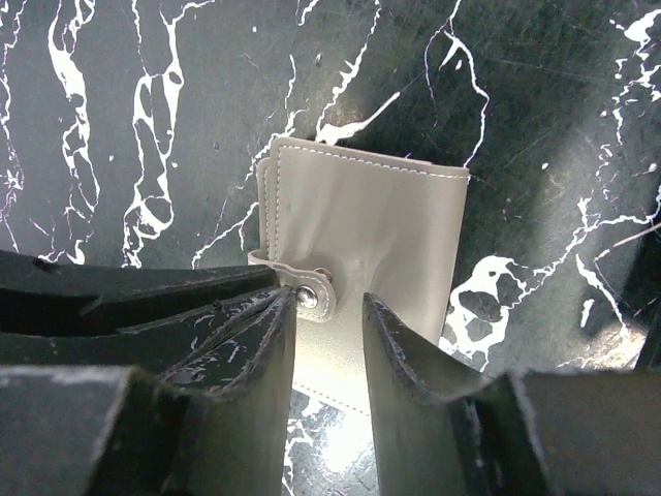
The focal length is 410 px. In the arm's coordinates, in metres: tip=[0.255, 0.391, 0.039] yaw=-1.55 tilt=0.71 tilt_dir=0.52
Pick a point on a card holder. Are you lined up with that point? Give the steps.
Card holder: at (354, 222)
Where the gripper would land, going straight down: (337, 298)
Error right in the image ≈ 0.006 m
Error up in the image ≈ 0.030 m
Image right, in the arm's axes = (cos(yaw), sin(yaw)) = (cos(-1.55), sin(-1.55)) = (0.021, -1.000)
Image up, in the arm's axes = (-sin(yaw), cos(yaw)) = (1.000, 0.021)
Move = error right · image right + error up · image up = 0.006 · (0.021, -1.000) + 0.030 · (1.000, 0.021) = (0.030, -0.005) m
Target = tip + move = (0.255, 0.391) + (0.030, -0.005) = (0.285, 0.386) m
Length of the move = √(0.030² + (-0.005)²) = 0.030 m
Lined up (within 0.02 m)? 0.030 ≥ 0.02, so no
